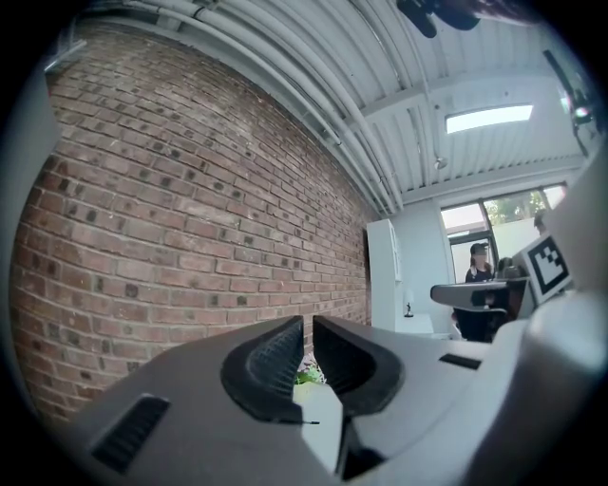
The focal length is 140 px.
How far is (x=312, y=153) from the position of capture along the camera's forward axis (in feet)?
3.442

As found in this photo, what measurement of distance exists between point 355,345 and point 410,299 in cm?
217.3

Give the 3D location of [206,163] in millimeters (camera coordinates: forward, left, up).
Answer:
(442, 385, 306)

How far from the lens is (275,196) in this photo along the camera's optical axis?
68.4 cm

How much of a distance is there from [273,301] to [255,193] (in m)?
0.485

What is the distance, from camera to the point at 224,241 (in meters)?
0.471

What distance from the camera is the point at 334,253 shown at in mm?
1027

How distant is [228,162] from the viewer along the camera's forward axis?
513 millimetres

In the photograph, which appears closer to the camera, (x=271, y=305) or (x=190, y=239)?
(x=190, y=239)

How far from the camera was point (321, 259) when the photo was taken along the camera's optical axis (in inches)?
35.17

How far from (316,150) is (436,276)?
240.9 centimetres

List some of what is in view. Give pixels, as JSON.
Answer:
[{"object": "flowers", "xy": [307, 378]}]

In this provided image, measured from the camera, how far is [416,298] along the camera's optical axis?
1.813 meters

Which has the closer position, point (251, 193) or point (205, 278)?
point (205, 278)

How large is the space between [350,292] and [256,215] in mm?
942

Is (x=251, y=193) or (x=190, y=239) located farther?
(x=251, y=193)

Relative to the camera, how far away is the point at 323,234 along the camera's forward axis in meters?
0.956

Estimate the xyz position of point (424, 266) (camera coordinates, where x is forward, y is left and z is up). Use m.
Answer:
(1.872, -1.867, -0.373)
